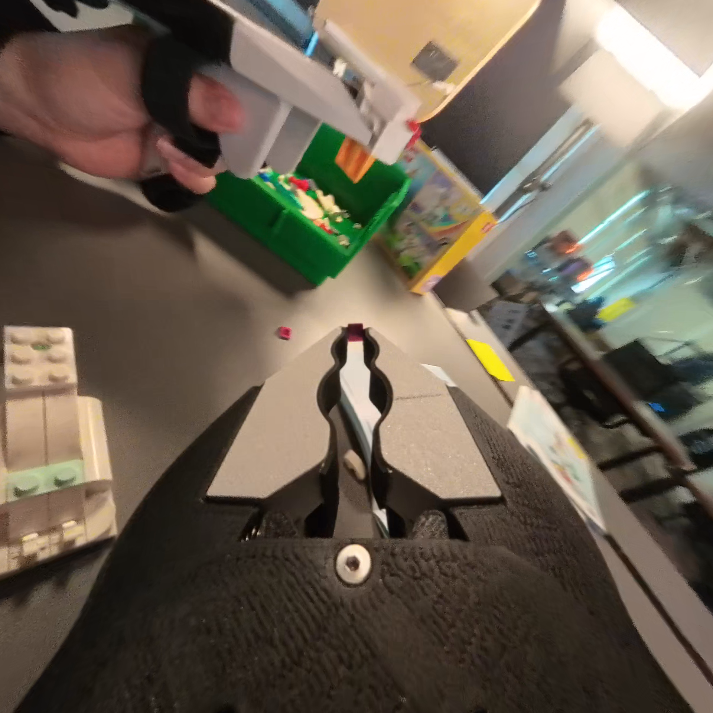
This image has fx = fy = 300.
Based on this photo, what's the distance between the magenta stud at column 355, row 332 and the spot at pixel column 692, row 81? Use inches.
21.5
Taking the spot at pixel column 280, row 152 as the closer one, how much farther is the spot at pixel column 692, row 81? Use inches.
6.7
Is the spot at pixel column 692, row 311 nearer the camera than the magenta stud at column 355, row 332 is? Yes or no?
No
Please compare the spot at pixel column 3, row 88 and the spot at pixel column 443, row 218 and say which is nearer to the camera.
spot at pixel column 3, row 88
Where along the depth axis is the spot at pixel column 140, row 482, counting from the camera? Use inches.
4.6
